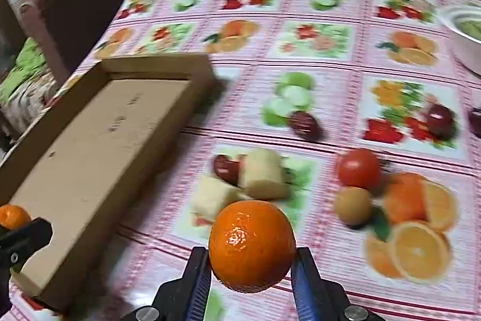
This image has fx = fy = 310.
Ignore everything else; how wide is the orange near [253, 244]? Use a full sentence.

From the image, the width of the orange near [253, 244] is estimated at 3.1cm.

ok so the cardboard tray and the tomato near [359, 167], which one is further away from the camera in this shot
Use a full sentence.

Of the cardboard tray and the tomato near [359, 167], the one farther from the camera is the cardboard tray.

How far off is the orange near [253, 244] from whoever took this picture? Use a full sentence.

The depth of the orange near [253, 244] is 10.3cm.

